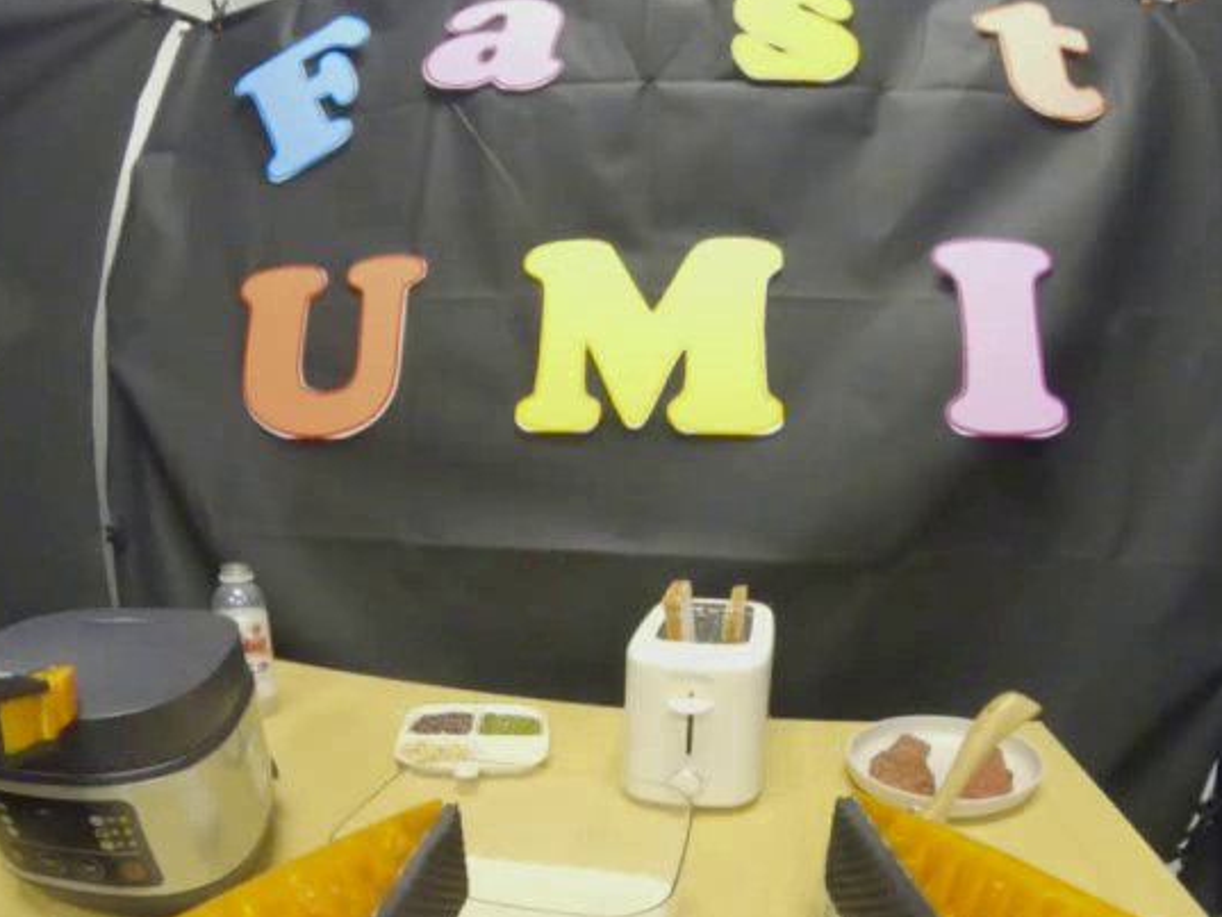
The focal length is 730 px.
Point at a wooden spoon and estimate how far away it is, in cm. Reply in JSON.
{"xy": [1013, 711], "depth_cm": 41.7}
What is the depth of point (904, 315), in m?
0.889
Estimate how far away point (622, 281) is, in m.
0.958
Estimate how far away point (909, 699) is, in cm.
91.5
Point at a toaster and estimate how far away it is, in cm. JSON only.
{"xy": [699, 681], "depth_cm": 59.9}
